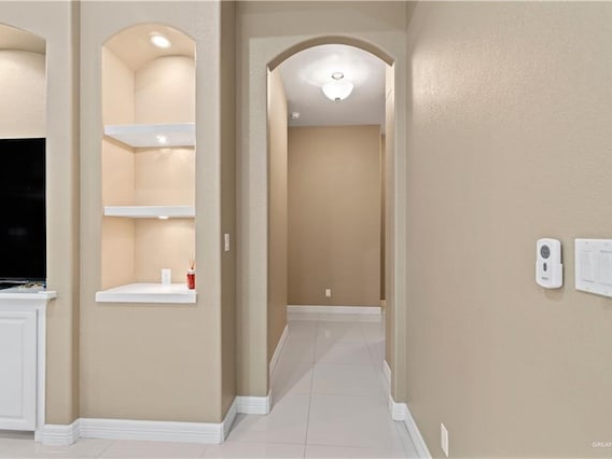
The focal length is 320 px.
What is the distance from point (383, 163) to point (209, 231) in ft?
14.4

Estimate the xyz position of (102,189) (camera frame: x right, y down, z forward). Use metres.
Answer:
(-1.27, -0.25, 2.02)

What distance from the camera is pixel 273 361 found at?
10.0ft

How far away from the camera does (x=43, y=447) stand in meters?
1.91

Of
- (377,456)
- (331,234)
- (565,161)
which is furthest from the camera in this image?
(331,234)

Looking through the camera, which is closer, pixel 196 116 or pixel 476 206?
pixel 476 206

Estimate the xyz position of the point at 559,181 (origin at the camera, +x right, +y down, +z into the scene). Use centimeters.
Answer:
(62, -12, 78)

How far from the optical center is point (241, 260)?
2304 mm

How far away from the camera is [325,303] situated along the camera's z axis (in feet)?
16.9

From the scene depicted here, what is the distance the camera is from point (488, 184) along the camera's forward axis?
1.12m

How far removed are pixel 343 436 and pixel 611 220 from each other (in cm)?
193

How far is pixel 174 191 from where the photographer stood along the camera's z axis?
92.5 inches

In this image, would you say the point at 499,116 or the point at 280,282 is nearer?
the point at 499,116

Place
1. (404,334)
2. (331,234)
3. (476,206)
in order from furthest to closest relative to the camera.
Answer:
(331,234) → (404,334) → (476,206)

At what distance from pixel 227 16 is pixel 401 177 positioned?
1.57 meters

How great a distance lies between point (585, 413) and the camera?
70cm

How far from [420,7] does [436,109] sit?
2.47 feet

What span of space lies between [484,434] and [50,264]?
239 centimetres

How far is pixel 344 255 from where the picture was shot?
514 centimetres

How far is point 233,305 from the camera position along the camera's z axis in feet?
7.33

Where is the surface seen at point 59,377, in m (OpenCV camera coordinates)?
(-1.48, 0.89, 1.95)

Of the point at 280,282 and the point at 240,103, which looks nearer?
the point at 240,103

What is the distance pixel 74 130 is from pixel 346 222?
3.80 meters
